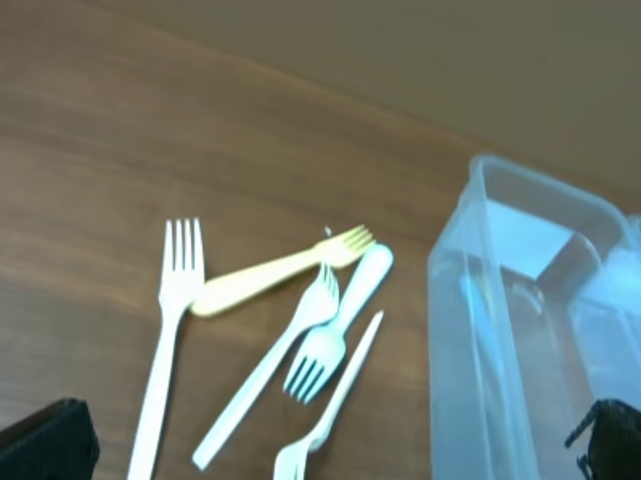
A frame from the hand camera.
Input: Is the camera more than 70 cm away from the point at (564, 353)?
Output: No
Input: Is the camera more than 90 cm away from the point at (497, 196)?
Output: No
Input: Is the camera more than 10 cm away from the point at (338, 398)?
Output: Yes
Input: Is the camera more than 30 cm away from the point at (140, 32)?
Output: Yes
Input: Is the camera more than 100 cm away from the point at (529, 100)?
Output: No
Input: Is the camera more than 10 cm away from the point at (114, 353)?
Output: Yes
